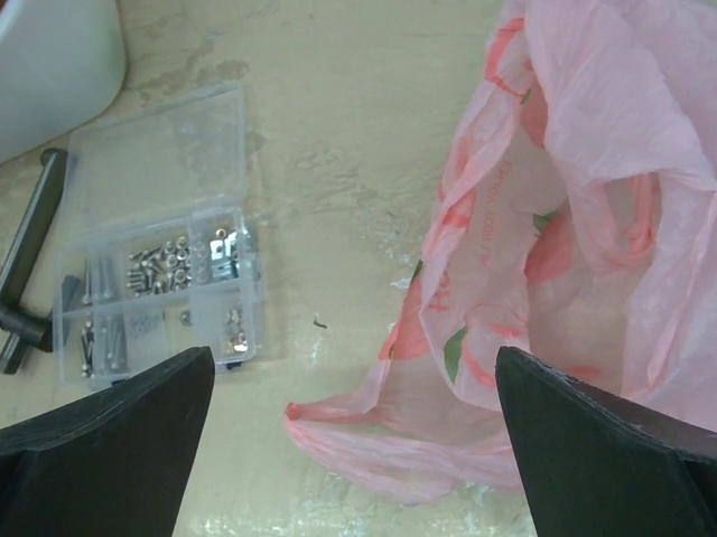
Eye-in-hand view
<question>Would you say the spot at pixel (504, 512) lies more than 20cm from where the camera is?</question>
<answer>Yes</answer>
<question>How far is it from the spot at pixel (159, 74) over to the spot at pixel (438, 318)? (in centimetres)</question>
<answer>41.1cm</answer>
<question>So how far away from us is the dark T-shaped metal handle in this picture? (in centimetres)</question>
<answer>50.9cm</answer>
